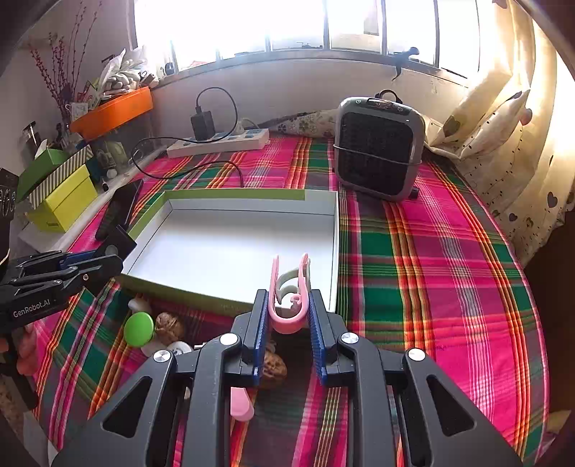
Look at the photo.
Ranking the surface at (434, 192) and the walnut at (169, 327) by distance from the camera, which comes out farther? Format: JSON Answer: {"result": "surface at (434, 192)"}
Please tell me the depth of the green round disc at (138, 329) as seen from the camera. (in centimeters) Format: JSON Answer: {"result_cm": 14.4}
Which of the surface at (400, 347) or the surface at (193, 408) is the shorter distance from the camera? Format: JSON Answer: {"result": "surface at (193, 408)"}
Find the distance between the plaid cloth at (431, 280) and the camera. (in centimeters) Format: JSON Answer: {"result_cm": 18.9}
Which is farther from the spot the photo was taken from, the surface at (144, 285) or the open cardboard tray at (323, 205)? Format: JSON Answer: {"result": "open cardboard tray at (323, 205)"}
Quick one: depth of the surface at (144, 317)? (in centimeters) Format: JSON Answer: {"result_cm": 15.1}
Give me the direct distance from the open cardboard tray at (323, 205) to the grey fan heater at (377, 147). (in centimeters) Format: JSON Answer: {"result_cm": 10.1}
Please report the distance between the lens and the grey fan heater at (377, 147). (in centimeters) Format: JSON Answer: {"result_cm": 23.8}
